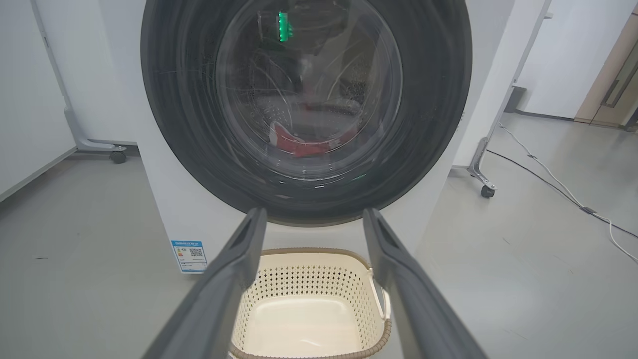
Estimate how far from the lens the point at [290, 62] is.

39.5 centimeters.

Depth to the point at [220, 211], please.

46.9 centimeters.

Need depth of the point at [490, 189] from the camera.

101.5 centimeters.

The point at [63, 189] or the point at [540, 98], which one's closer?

The point at [63, 189].

